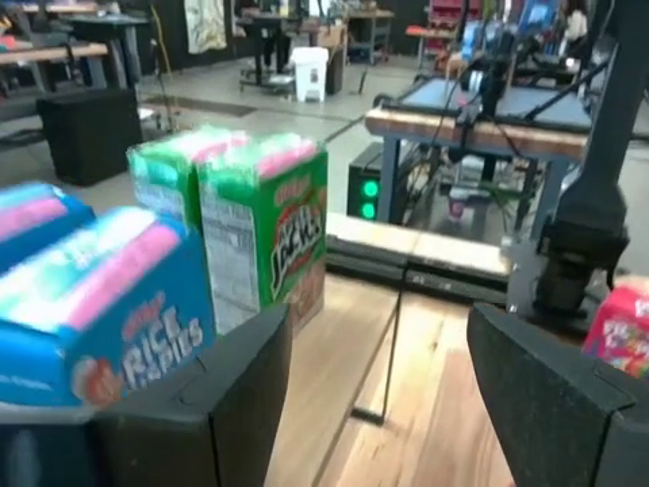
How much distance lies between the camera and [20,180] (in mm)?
3054

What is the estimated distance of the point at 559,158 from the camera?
4.545 feet

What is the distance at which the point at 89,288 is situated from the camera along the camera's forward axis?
12.8 centimetres

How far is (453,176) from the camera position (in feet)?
8.642

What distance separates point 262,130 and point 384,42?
264.7cm

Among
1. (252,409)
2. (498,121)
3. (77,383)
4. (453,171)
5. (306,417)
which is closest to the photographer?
(252,409)

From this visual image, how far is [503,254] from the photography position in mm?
684

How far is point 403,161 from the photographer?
7.152 feet

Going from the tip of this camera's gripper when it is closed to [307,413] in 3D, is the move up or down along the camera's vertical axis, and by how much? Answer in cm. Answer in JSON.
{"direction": "down", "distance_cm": 7.4}

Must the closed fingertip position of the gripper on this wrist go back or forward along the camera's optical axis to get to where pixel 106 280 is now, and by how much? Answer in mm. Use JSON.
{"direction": "forward", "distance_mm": 24}

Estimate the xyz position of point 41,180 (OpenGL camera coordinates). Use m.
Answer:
(-1.931, 0.429, -3.071)

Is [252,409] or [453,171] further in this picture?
[453,171]

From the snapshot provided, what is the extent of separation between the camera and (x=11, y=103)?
9.665 feet

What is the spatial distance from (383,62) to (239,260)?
260.16 inches

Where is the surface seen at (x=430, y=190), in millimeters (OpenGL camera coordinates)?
(681, 341, -2775)

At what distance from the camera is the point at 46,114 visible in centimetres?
291.2

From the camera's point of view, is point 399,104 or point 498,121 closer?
point 498,121

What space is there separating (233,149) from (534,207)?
8.710 feet

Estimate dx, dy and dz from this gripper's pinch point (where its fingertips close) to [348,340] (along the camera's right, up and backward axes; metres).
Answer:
(0.001, -0.045, -0.186)

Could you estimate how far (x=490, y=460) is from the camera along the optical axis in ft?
1.236

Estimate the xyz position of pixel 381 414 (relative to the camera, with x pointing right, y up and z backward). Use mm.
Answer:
(56, -166, -419)

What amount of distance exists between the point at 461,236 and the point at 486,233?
0.476ft

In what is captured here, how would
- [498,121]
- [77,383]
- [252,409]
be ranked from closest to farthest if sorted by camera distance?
[252,409], [77,383], [498,121]

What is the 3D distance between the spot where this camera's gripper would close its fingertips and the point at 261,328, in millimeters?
35

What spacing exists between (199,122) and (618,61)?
4498 millimetres

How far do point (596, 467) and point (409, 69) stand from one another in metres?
6.620

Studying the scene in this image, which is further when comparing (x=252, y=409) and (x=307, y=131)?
(x=307, y=131)
